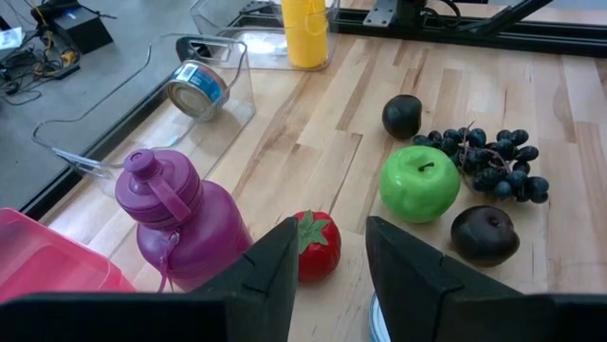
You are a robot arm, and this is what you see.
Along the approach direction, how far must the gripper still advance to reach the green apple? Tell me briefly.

About 0.185 metres.

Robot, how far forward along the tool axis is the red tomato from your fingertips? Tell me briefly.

The red tomato: 0.148 metres.

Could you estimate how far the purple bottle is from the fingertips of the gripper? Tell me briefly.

Around 0.123 metres to the purple bottle.

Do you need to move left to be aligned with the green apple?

No.

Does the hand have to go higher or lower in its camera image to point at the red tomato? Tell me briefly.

Down.

